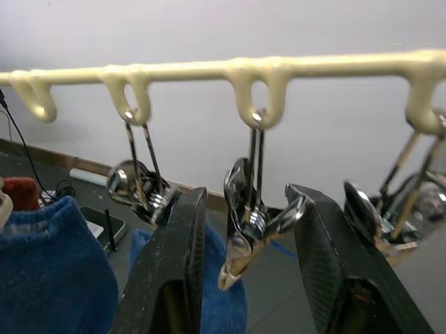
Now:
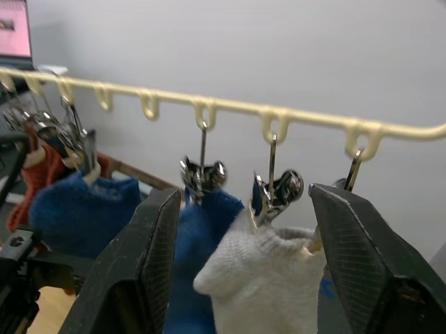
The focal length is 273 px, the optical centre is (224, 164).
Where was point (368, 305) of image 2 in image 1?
on the gripper
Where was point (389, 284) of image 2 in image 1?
on the gripper
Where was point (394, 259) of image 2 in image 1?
on the gripper
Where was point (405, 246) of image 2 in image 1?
on the gripper
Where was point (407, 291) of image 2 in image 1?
on the gripper
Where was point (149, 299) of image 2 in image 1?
on the gripper
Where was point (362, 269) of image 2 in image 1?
on the gripper
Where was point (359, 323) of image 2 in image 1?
on the gripper
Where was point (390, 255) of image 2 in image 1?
on the gripper
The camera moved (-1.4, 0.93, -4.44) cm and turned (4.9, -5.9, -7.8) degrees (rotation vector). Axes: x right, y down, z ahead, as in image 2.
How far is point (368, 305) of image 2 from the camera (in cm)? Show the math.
Match in image 1: it moves with the camera, so can't triangulate
Estimated depth ≈ 6.5 cm
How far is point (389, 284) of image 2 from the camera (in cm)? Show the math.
Match in image 1: it moves with the camera, so can't triangulate
Estimated depth ≈ 6.0 cm
